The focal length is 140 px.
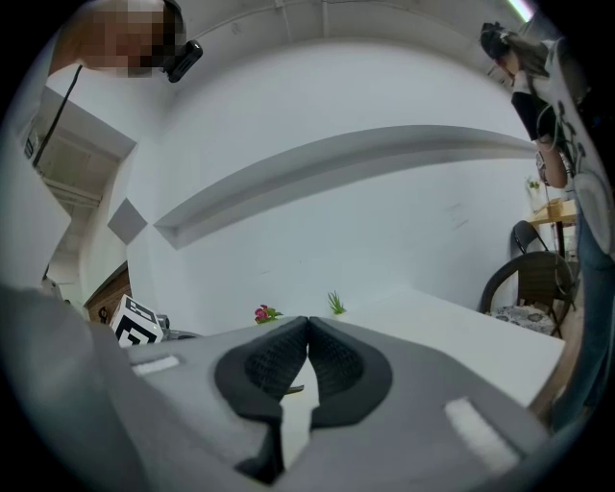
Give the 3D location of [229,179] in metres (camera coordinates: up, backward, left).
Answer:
(0.296, -0.576, 0.359)

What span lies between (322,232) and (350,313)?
1.255 ft

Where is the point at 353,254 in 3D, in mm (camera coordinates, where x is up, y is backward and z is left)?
(-43, -633, -199)

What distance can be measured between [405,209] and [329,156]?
1.486 ft

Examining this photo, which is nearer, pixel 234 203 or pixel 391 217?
pixel 391 217

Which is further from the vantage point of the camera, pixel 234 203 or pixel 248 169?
pixel 234 203

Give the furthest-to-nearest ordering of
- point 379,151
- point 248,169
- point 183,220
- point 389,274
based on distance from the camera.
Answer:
point 183,220, point 379,151, point 389,274, point 248,169

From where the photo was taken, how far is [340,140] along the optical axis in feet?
1.810

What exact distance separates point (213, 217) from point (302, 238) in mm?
519

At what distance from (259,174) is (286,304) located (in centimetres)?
62.3

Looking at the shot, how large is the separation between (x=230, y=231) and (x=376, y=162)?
840 mm

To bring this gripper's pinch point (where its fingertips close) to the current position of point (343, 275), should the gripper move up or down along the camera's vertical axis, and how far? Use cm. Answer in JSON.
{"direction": "down", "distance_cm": 8.4}

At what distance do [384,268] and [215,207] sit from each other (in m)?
0.935

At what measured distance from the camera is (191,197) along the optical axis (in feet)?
1.887

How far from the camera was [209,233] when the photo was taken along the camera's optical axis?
71.7 centimetres

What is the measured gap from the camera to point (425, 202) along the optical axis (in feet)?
2.012

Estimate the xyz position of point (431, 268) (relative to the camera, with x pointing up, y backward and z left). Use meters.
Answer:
(-0.118, -0.586, -0.609)

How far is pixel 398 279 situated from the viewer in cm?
60.2

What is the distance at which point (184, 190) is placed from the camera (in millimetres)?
580

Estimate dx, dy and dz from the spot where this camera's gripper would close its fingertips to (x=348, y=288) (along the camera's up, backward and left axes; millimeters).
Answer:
(-145, -517, -185)

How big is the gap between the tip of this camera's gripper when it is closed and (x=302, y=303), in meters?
0.576

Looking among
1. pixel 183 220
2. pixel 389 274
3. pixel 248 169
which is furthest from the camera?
pixel 183 220

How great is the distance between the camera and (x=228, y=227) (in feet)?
2.317

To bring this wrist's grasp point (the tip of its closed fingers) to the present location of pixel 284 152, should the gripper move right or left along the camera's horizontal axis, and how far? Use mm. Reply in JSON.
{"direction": "left", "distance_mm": 91}

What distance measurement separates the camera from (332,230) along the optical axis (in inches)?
25.60

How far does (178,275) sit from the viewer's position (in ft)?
2.332

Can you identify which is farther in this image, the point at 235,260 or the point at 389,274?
the point at 235,260
